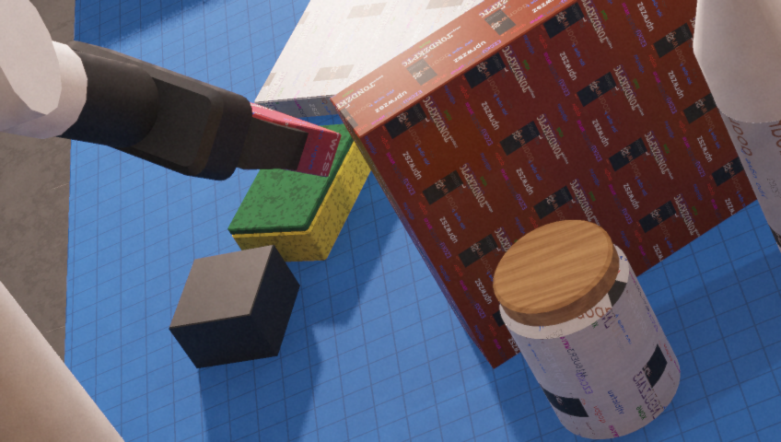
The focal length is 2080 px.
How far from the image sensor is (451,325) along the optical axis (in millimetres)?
1362

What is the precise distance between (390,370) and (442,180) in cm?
17.8

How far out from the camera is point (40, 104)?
1001 mm

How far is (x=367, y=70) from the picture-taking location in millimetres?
1584

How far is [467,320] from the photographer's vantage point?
4.221 ft

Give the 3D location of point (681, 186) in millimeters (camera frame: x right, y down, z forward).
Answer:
(181, -22, 1296)

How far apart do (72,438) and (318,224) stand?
0.584m

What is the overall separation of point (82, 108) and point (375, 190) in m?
0.462

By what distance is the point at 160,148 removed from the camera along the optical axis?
3.717ft

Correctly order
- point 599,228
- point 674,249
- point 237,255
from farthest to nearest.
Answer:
point 237,255 → point 674,249 → point 599,228

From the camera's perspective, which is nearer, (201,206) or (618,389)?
(618,389)

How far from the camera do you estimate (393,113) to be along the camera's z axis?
119.5 cm

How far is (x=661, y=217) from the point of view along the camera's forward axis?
4.273 feet

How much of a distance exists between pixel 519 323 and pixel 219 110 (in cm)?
21.2

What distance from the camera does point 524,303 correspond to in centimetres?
116.8

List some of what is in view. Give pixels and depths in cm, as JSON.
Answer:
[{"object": "sponge", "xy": [301, 205], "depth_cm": 146.3}, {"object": "jar", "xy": [586, 329], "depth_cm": 116.4}]

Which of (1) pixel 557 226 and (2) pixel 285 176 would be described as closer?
(1) pixel 557 226

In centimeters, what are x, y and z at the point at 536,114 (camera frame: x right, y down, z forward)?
(8.6, -6.3, 123.0)
